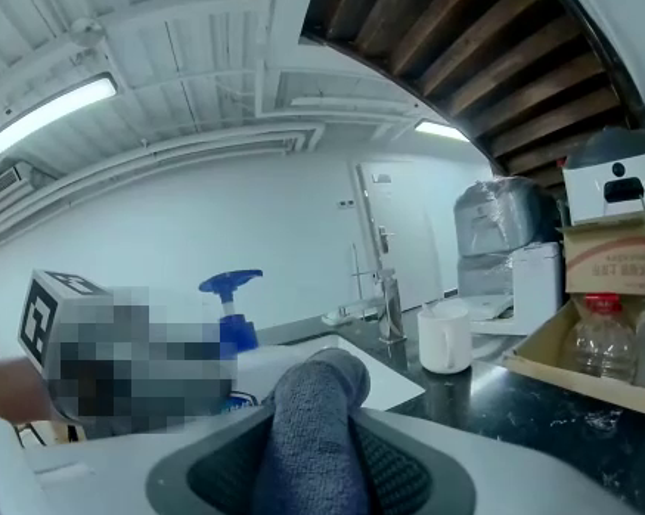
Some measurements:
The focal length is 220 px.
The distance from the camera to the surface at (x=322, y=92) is 202 centimeters.
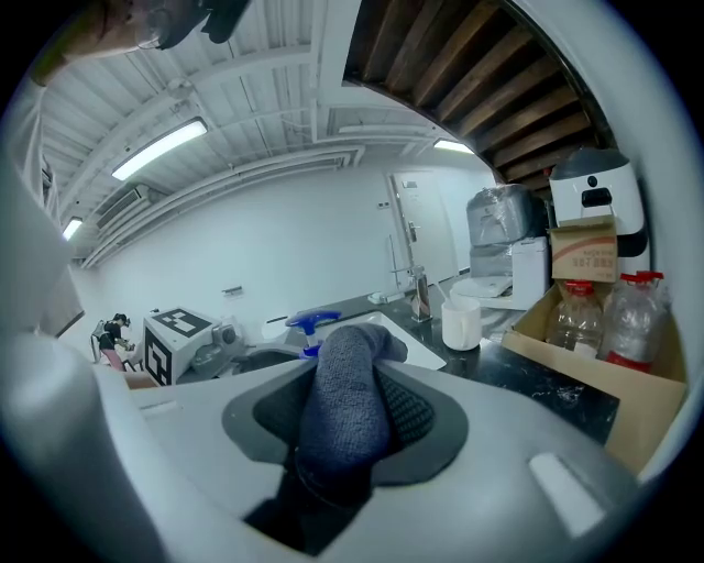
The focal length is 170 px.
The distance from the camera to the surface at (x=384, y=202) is 251 centimeters.
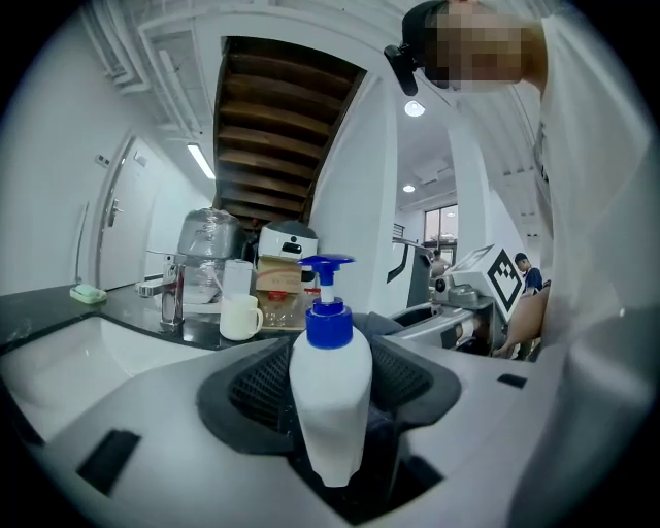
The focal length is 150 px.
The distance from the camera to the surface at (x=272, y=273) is 101 centimeters.
